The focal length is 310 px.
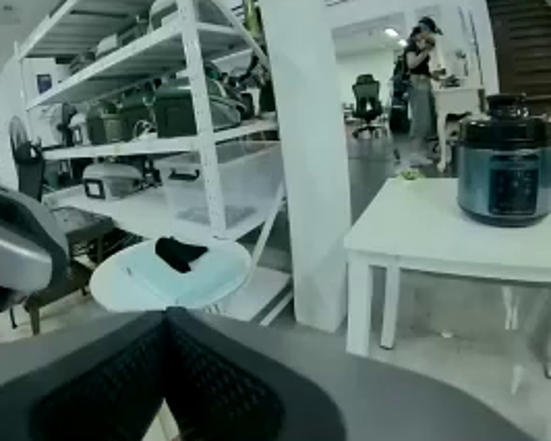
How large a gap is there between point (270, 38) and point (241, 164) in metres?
0.575

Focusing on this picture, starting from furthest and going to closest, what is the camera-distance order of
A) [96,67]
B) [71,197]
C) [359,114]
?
1. [359,114]
2. [71,197]
3. [96,67]

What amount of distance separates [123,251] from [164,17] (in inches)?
40.65

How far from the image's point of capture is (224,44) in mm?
1357

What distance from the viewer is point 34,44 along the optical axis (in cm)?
151.3

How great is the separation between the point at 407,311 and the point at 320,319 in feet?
1.485

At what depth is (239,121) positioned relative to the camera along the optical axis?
1289mm

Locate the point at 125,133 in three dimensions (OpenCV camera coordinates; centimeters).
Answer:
(-80.4, -46.7, 152.2)

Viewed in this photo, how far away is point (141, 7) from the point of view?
1.515 metres

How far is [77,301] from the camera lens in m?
1.751

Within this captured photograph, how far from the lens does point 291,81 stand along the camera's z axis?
1293 millimetres

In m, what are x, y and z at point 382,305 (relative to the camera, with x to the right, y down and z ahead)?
(0.578, 0.456, 1.758)

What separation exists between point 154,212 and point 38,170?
3.515 feet

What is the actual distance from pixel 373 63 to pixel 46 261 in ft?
24.619

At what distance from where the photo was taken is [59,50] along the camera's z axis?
6.007 ft

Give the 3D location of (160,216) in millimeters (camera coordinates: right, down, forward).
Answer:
(-576, -10, 1530)

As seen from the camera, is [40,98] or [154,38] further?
[40,98]

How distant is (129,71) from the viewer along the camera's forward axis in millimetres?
1498

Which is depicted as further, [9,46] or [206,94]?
[9,46]

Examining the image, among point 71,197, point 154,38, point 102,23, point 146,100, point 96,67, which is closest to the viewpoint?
point 154,38

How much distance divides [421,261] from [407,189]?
0.438 metres

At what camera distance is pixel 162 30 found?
950 millimetres
